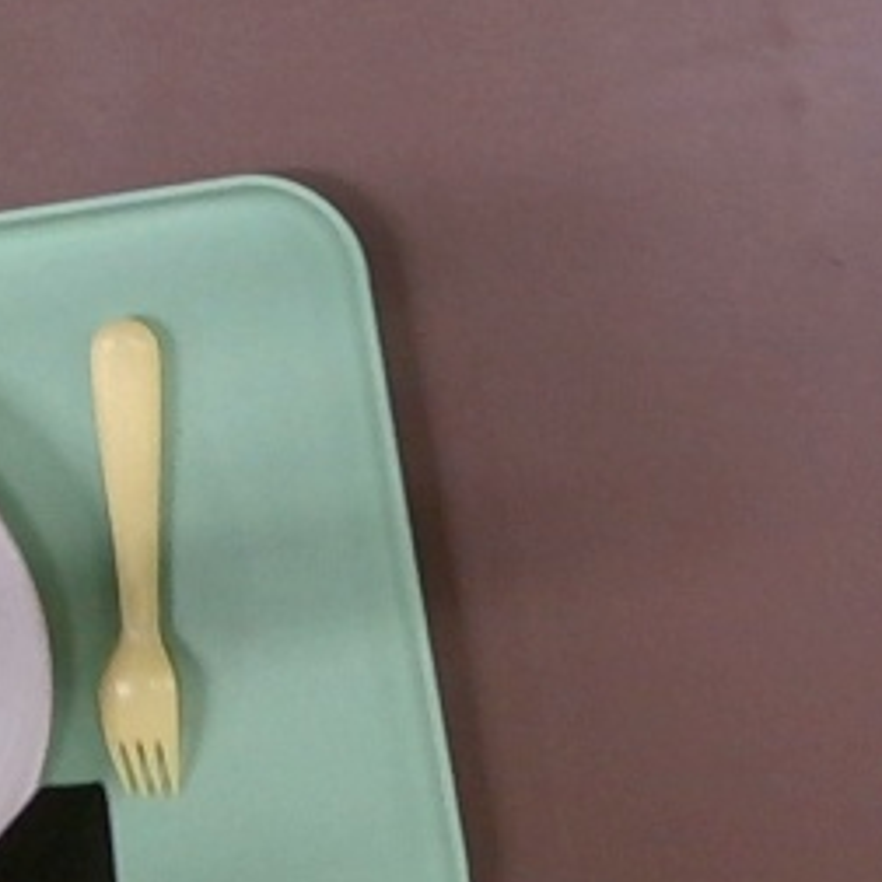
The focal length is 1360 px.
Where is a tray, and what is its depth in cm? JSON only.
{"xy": [302, 866], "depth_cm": 44.5}
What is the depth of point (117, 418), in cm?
42.5
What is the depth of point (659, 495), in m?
0.431
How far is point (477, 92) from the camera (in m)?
0.417
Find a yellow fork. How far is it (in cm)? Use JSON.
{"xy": [141, 708], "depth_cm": 43.5}
